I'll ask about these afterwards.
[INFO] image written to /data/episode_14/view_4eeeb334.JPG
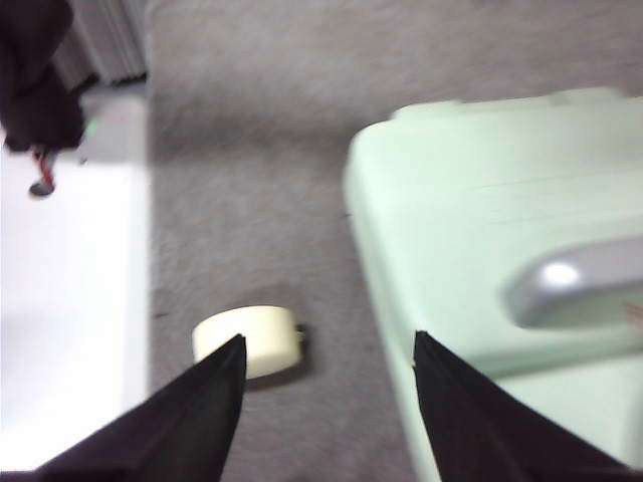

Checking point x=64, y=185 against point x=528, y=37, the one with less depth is point x=64, y=185.
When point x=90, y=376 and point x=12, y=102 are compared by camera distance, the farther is point x=12, y=102.
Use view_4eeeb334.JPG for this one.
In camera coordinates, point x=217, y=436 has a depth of 9.8cm.
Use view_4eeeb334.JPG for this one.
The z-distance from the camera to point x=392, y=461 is 26.6cm.
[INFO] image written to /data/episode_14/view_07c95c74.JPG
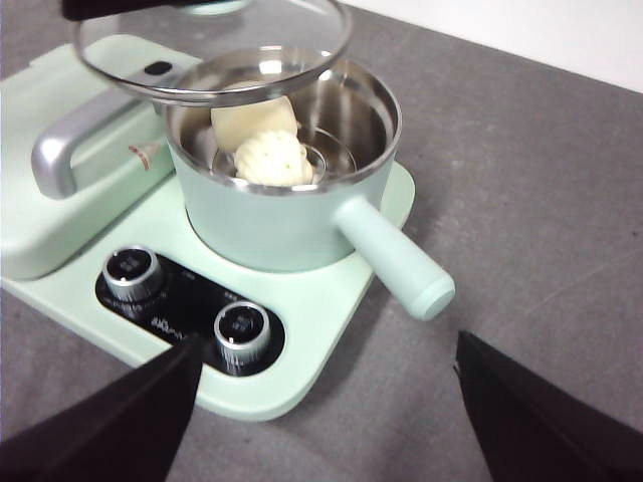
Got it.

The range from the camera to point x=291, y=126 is 33.7cm.
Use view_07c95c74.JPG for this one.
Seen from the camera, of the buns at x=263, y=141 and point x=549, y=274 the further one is point x=549, y=274.
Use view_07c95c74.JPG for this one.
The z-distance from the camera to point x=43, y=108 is 35.9cm.
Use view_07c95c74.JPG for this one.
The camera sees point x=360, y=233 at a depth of 27.0cm.
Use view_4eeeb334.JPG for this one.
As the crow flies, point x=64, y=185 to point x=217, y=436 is 33.4cm.
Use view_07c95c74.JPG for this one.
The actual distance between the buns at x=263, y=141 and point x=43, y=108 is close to 19.2cm.
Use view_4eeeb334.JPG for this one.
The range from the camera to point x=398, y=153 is 28.0cm.
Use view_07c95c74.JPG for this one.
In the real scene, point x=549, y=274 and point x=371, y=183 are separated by 22.1cm, point to point.
